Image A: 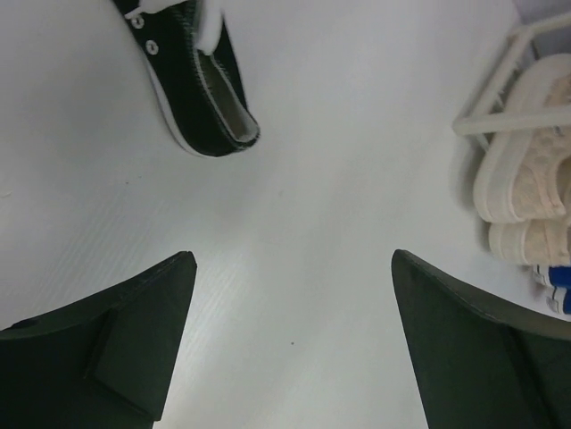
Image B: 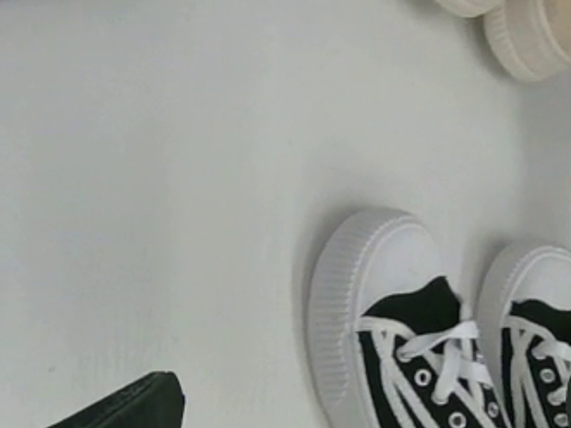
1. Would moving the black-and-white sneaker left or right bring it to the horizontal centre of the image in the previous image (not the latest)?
right
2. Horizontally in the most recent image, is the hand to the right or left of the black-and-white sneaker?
left
